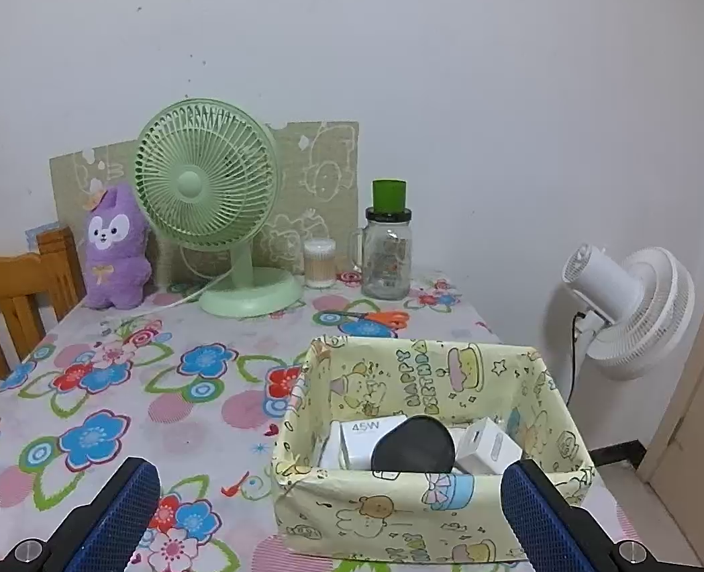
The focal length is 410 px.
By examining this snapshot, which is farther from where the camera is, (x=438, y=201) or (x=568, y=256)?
(x=568, y=256)

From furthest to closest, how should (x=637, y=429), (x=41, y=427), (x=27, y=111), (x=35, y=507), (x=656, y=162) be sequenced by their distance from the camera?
1. (x=637, y=429)
2. (x=656, y=162)
3. (x=27, y=111)
4. (x=41, y=427)
5. (x=35, y=507)

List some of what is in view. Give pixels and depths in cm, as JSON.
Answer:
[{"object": "small cotton-swab jar", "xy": [319, 264], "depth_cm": 70.4}, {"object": "small white adapter", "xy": [487, 446], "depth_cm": 28.1}, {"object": "purple plush", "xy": [115, 254], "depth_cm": 62.0}, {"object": "yellow cartoon-print box", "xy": [400, 519], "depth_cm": 21.1}, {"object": "white floor fan", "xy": [635, 308], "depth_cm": 66.1}, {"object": "green lid", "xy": [389, 197], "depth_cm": 61.8}]

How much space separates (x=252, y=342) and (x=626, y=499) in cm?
132.8

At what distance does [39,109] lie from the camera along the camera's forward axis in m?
0.58

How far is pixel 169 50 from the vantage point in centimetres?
60.1

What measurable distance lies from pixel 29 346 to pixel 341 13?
93.5 centimetres

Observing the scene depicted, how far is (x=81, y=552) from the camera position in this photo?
0.06 meters

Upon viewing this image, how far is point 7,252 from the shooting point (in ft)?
2.19

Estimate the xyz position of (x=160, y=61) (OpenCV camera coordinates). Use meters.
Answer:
(-0.330, -0.416, 0.605)

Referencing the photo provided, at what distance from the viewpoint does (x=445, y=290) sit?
0.71 m

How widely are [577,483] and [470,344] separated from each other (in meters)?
0.16

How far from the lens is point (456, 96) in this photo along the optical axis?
69.4 centimetres

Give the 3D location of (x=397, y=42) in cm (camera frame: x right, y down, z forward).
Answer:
(8.6, -44.0, 64.8)

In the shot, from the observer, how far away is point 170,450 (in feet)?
1.12

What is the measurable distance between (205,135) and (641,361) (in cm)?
79.0

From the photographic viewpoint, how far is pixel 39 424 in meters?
0.35
